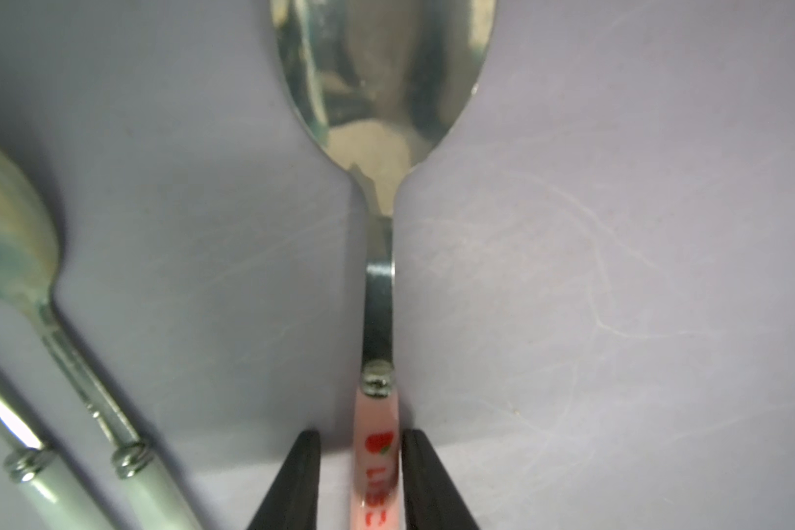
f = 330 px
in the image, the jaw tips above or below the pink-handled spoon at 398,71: below
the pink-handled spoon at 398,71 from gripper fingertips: 0.090 m
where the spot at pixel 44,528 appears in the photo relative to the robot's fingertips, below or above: below
